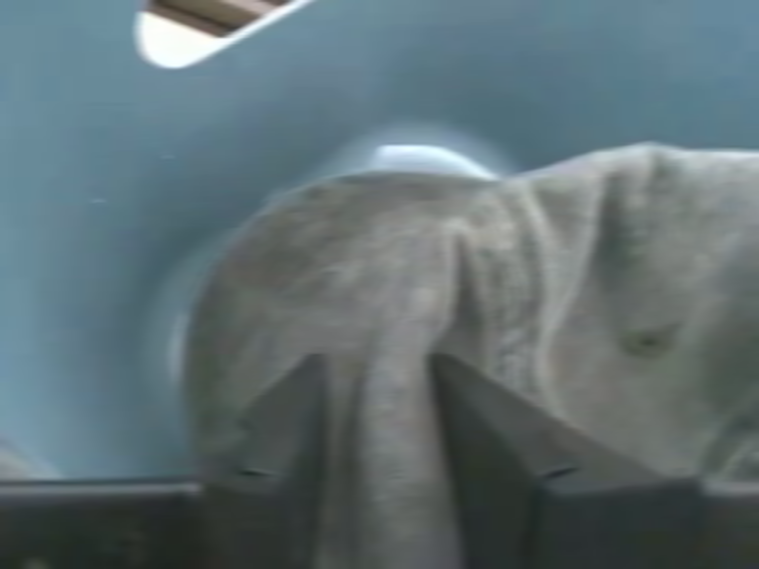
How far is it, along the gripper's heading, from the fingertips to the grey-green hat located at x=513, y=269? about 0.8 centimeters
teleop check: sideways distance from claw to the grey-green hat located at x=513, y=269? 2.7 centimeters right
